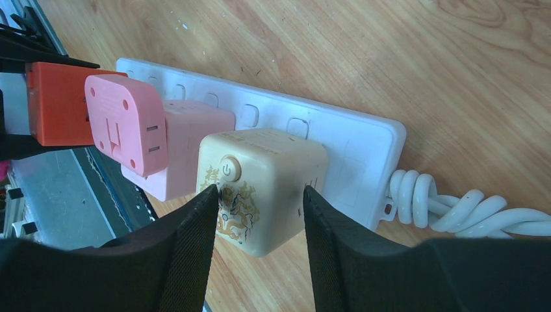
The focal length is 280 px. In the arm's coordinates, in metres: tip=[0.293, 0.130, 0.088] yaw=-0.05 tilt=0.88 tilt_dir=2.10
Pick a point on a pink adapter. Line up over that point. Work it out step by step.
Pink adapter: pixel (193, 119)
Spot straight below the gripper: (261, 191)
Error right in the picture ≈ -0.060 m
Error up in the picture ≈ 0.036 m
Picture right, in the arm's axes = (cos(yaw), sin(yaw)) = (cos(-0.05), sin(-0.05)) = (0.999, -0.050)
Picture up, in the arm's axes = (-sin(yaw), cos(yaw)) = (0.050, 0.999)
Move = error right * picture right + error up * picture up = -0.060 * (0.999, -0.050) + 0.036 * (0.050, 0.999) = (-0.058, 0.039) m
Target = tip + move = (0.293, 0.130) + (-0.058, 0.039) = (0.235, 0.169) m
Distance to move = sqrt((-0.058)^2 + 0.039^2) = 0.070 m
Lined up before moving (within 0.02 m)? 0.070 >= 0.02, so no
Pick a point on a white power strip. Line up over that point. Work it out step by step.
White power strip: pixel (362, 138)
Spot straight below the gripper: (261, 191)
Error right in the picture ≈ 0.040 m
Error up in the picture ≈ 0.026 m
Picture right, in the arm's axes = (cos(yaw), sin(yaw)) = (cos(-0.05), sin(-0.05)) = (0.999, -0.050)
Picture up, in the arm's axes = (-sin(yaw), cos(yaw)) = (0.050, 0.999)
Move = error right * picture right + error up * picture up = 0.040 * (0.999, -0.050) + 0.026 * (0.050, 0.999) = (0.041, 0.024) m
Target = tip + move = (0.293, 0.130) + (0.041, 0.024) = (0.334, 0.154) m
Distance to move = sqrt(0.041^2 + 0.024^2) = 0.048 m
Lined up before moving (within 0.02 m)? 0.048 >= 0.02, so no
